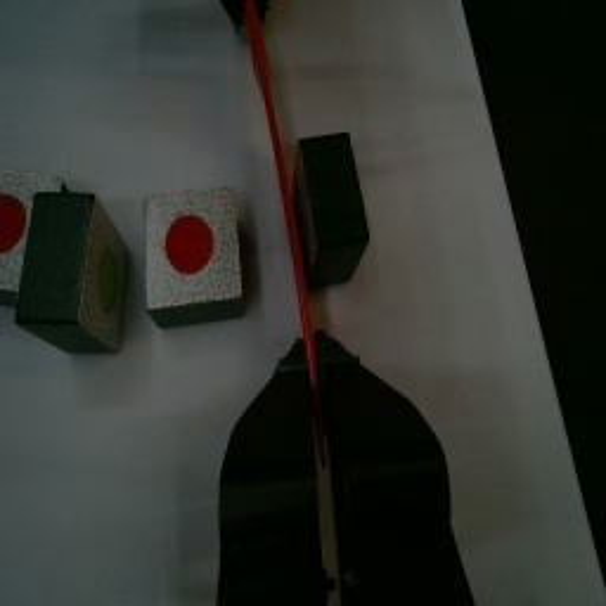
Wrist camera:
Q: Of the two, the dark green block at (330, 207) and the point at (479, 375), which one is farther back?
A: the point at (479, 375)
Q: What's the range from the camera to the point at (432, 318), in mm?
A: 144 mm
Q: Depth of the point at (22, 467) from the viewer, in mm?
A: 123 mm
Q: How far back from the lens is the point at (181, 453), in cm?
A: 12.7 cm
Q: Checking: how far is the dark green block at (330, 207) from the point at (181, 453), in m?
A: 0.081 m
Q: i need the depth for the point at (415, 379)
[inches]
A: 5.5 in
